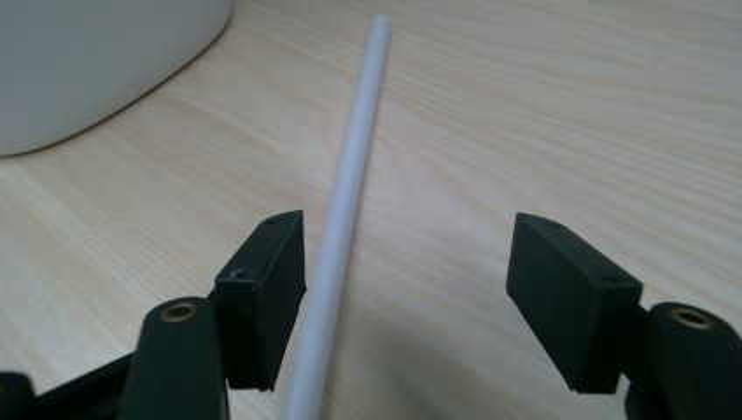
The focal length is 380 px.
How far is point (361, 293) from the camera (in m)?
0.142
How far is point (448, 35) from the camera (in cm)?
22.2
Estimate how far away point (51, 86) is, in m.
0.168
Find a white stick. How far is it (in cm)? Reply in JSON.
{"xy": [315, 364], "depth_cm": 12.4}
